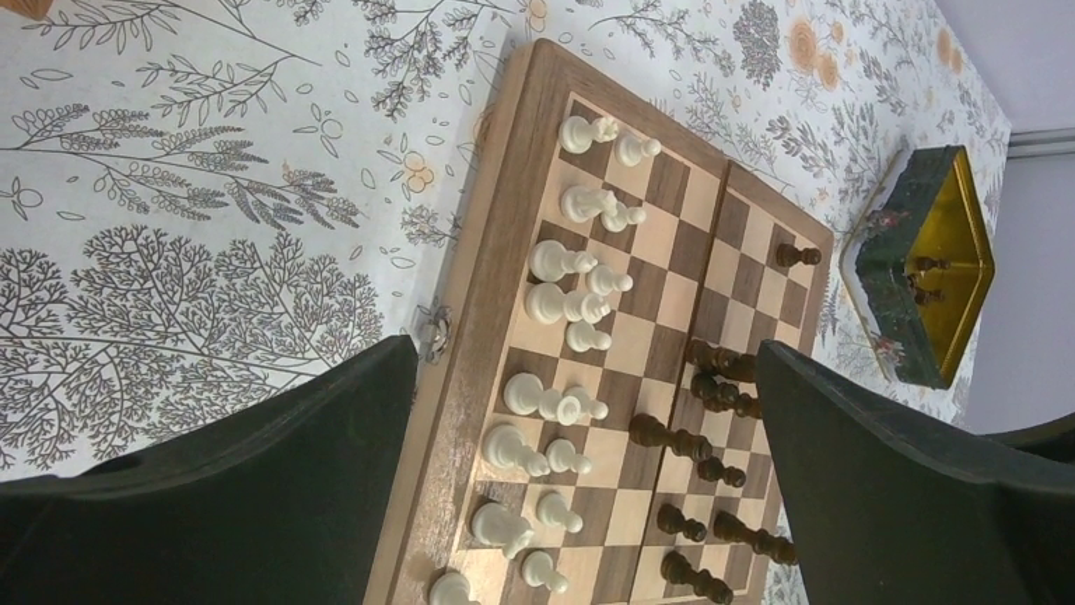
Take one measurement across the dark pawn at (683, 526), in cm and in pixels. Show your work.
Physical size ≈ 3.0 cm
Endpoints: (657, 513), (705, 537)
Apparent size = √((705 - 657)² + (537 - 513)²) = 54 px
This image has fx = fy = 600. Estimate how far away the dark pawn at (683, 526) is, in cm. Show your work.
Distance = focal length × physical size / apparent size = 600 × 3.0 / 54 = 33.3 cm
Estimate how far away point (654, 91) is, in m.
0.36
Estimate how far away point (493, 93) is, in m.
0.29
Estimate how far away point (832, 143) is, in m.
0.51
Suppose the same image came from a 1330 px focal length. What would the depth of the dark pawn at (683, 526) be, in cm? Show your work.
Distance = focal length × physical size / apparent size = 1330 × 3.0 / 54 = 73.9 cm
